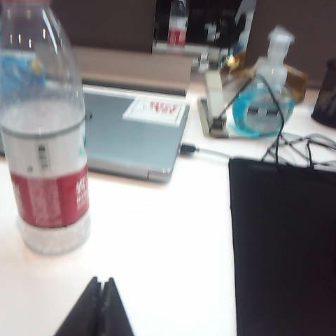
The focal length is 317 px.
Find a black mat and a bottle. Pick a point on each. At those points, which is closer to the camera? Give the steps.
Black mat: pixel (293, 244), depth ~ 30.4 cm
Bottle: pixel (43, 133), depth ~ 21.3 cm
Compare the depths: 21.3 < 30.4
Answer: bottle
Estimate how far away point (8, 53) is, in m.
0.193
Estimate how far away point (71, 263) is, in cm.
28.0
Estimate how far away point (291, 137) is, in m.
0.502
